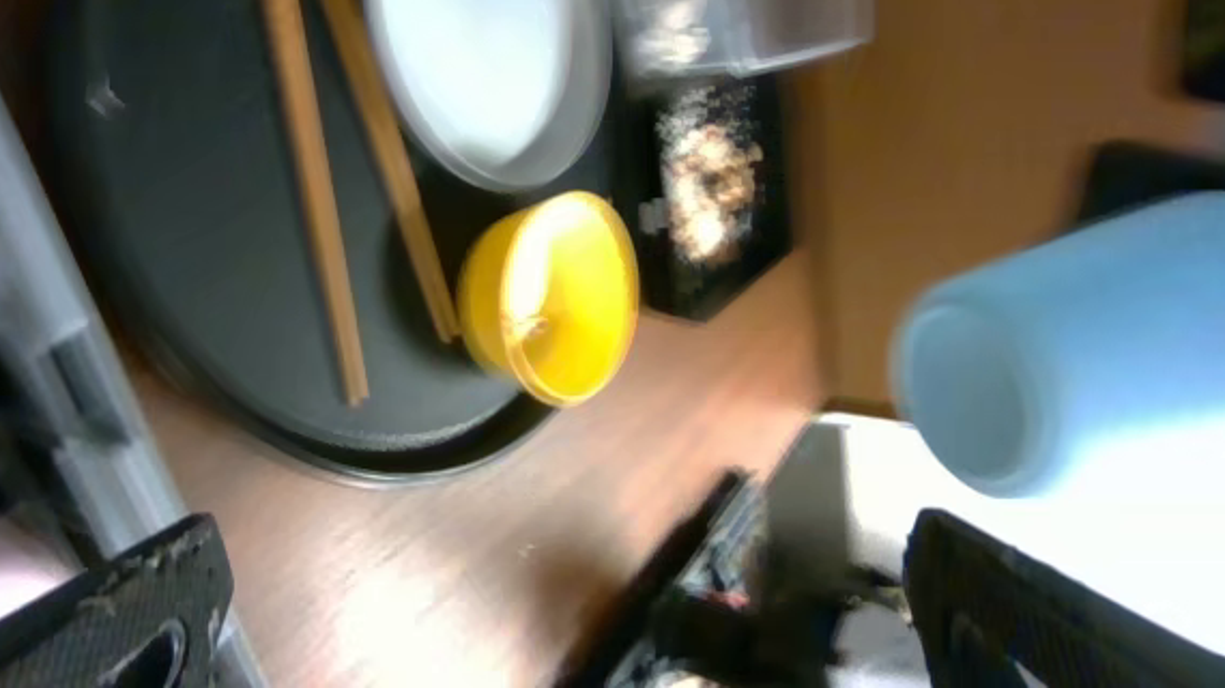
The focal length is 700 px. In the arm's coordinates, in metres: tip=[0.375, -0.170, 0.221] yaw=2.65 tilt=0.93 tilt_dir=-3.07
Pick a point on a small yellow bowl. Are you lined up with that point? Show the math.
Small yellow bowl: at (549, 278)
Where the gripper would land, going straight down: (82, 385)
Error right in the image ≈ 0.246 m
Error up in the image ≈ 0.044 m
Image right, in the arm's axes = (cos(yaw), sin(yaw)) = (cos(2.65), sin(2.65)) = (-0.882, 0.472)
Image up, in the arm's axes = (-sin(yaw), cos(yaw)) = (-0.472, -0.882)
Move = error right × image right + error up × image up = 0.246 × (-0.882, 0.472) + 0.044 × (-0.472, -0.882) = (-0.238, 0.077) m
Target = tip + move = (0.375, -0.170) + (-0.238, 0.077) = (0.137, -0.093) m
Distance to move = √((-0.238)² + 0.077²) = 0.250 m
Lined up (within 0.02 m)? 0.250 ≥ 0.02, so no
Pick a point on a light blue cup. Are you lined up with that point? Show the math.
Light blue cup: at (1077, 351)
Where the gripper would land, going straight down: (82, 385)
Error right in the image ≈ 0.108 m
Error up in the image ≈ 0.024 m
Image right, in the arm's axes = (cos(yaw), sin(yaw)) = (cos(2.65), sin(2.65)) = (-0.882, 0.472)
Image up, in the arm's axes = (-sin(yaw), cos(yaw)) = (-0.472, -0.882)
Move = error right × image right + error up × image up = 0.108 × (-0.882, 0.472) + 0.024 × (-0.472, -0.882) = (-0.107, 0.030) m
Target = tip + move = (0.375, -0.170) + (-0.107, 0.030) = (0.268, -0.140) m
Distance to move = √((-0.107)² + 0.030²) = 0.111 m
Lined up (within 0.02 m)? 0.111 ≥ 0.02, so no
